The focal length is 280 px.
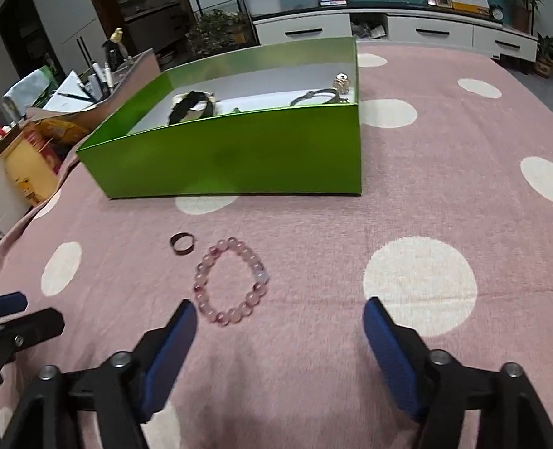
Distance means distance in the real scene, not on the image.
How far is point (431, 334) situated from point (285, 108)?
0.154 m

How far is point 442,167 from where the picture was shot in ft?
0.664

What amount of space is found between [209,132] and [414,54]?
0.431 metres

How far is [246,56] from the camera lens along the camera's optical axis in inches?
12.49

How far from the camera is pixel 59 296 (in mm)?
205

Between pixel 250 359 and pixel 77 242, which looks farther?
pixel 77 242

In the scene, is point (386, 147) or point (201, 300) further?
point (386, 147)

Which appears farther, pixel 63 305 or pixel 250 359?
pixel 63 305

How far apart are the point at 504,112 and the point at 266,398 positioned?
15.37 inches

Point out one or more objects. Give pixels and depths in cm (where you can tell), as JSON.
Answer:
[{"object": "green box", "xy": [240, 149], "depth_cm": 19.1}, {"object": "ring", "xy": [182, 244]}, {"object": "bracelet", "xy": [231, 281]}]

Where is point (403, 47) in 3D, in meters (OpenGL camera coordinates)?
(0.236, 0.334, -0.408)

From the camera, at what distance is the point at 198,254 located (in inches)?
7.87

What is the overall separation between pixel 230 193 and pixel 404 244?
14.5cm

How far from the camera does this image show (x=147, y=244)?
220 mm

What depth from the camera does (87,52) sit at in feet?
6.164

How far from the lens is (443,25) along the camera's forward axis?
1.175 metres

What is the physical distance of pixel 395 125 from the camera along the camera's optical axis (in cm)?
25.3

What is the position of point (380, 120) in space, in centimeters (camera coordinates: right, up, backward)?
(10.8, 10.9, -26.3)
